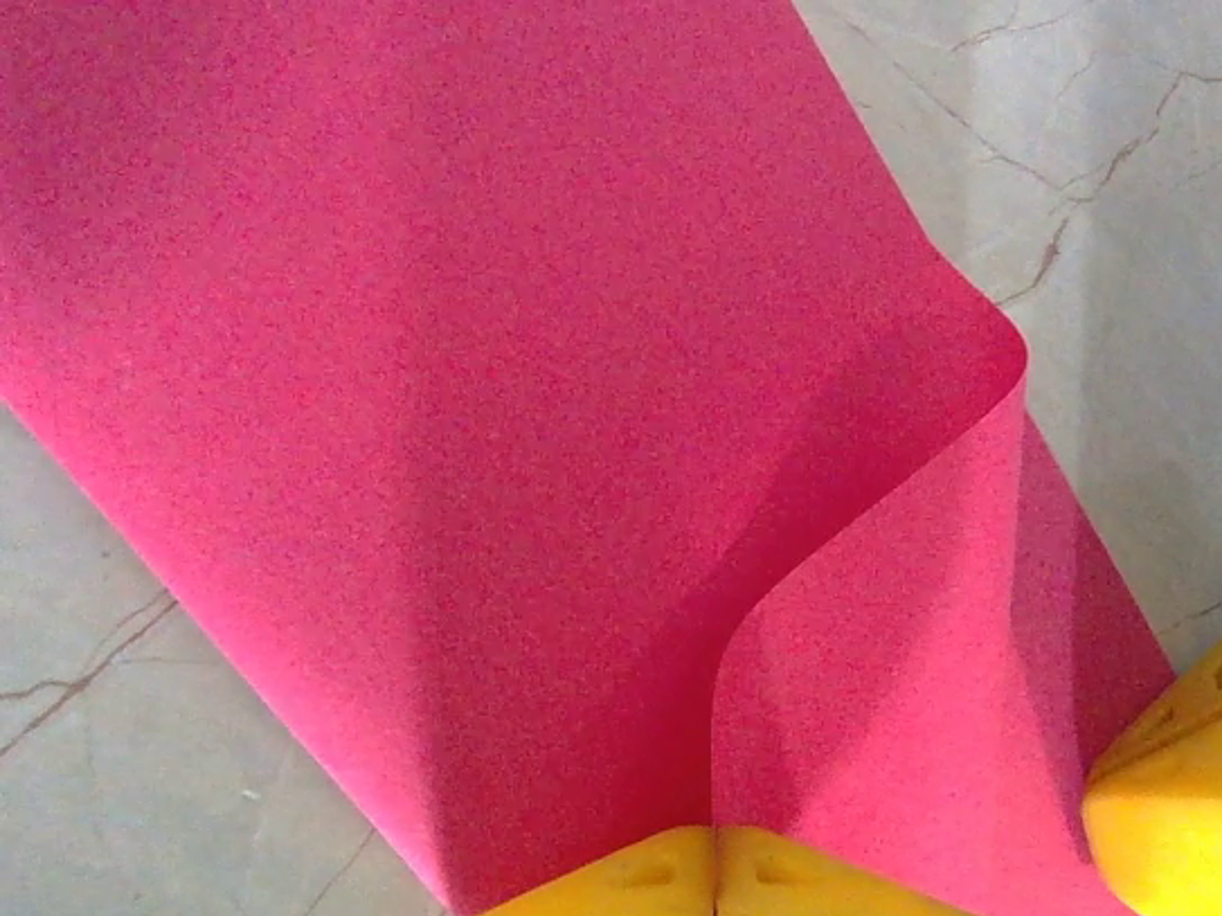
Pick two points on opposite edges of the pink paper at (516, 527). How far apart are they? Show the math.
Real size: about 11.4 cm
Opposite edges: (120, 527), (1085, 527)
Size in the image = 1085 - 120 = 965 px
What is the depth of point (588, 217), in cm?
9.4
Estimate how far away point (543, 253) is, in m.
0.091
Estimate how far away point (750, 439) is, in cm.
10.1
